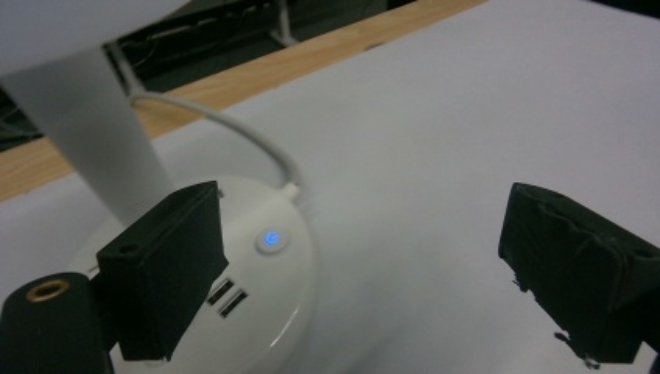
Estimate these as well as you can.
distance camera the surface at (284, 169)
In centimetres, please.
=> That's 23.9 cm.
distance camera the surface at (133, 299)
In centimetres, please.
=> That's 6.4 cm.
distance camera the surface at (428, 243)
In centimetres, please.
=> That's 19.4 cm.
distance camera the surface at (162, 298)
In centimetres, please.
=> That's 6.8 cm.
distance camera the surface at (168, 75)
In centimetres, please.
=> That's 155.1 cm.
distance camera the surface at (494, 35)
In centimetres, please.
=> That's 36.8 cm.
